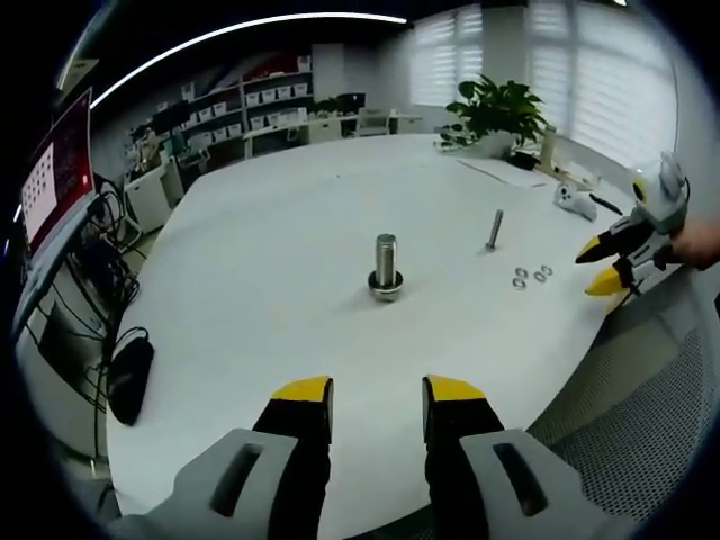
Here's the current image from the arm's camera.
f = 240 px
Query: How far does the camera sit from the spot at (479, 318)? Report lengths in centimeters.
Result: I'd say 22.5cm.
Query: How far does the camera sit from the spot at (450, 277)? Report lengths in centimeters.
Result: I'd say 27.2cm.
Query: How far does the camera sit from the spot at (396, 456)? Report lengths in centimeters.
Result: I'd say 13.3cm.
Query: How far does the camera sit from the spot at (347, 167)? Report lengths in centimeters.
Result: I'd say 62.4cm.
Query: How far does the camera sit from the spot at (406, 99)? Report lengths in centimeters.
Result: I'd say 342.4cm.
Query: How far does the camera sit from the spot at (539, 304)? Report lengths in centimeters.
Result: I'd say 23.2cm.
